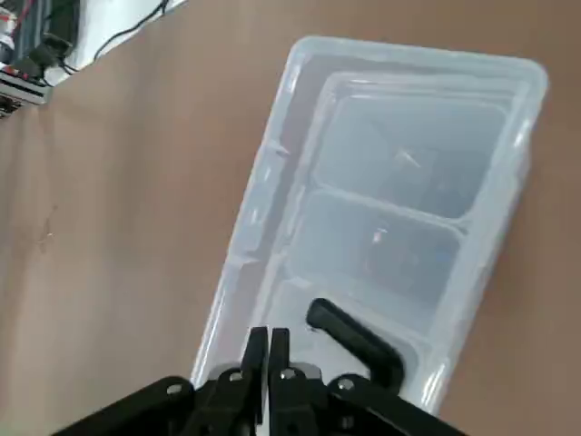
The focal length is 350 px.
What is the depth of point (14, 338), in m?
0.757
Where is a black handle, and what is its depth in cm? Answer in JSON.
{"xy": [354, 343], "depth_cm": 15.8}
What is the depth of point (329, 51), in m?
0.194
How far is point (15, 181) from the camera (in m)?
0.906
